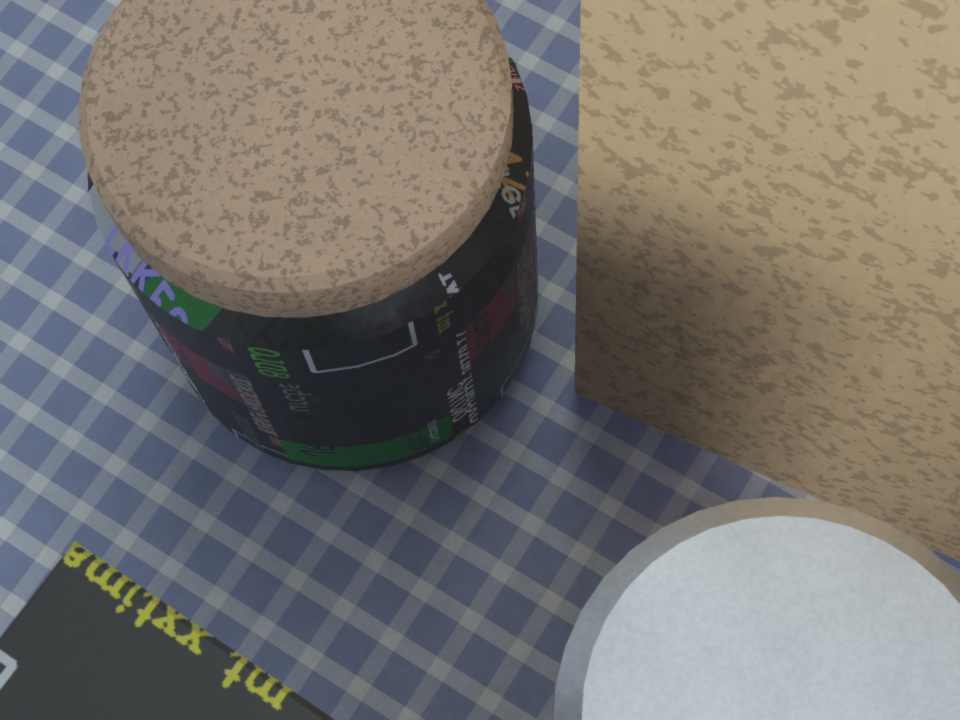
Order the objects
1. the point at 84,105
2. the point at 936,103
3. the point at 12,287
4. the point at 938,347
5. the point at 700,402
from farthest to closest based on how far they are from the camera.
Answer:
the point at 12,287 > the point at 700,402 > the point at 84,105 > the point at 938,347 > the point at 936,103

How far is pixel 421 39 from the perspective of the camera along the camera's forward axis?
29.4cm

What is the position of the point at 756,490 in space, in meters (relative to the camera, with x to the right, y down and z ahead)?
(0.061, 0.029, 0.362)

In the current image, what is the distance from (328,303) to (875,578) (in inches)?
4.20

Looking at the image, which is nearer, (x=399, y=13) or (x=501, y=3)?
(x=399, y=13)

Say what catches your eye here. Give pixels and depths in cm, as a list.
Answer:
- jar [321,213]: 28.2 cm

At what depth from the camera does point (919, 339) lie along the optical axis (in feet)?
0.885

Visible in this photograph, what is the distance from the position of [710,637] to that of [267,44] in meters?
0.136

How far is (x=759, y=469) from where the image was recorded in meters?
0.361

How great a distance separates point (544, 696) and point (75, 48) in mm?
201

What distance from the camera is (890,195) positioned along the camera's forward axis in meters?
0.234

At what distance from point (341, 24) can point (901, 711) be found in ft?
0.508

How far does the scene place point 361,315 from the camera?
0.293 metres

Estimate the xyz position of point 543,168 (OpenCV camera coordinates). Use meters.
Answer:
(0.015, -0.046, 0.394)

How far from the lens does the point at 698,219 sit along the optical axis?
10.56 inches

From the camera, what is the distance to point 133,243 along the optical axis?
288 mm

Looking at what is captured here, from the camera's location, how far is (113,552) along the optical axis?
364 mm
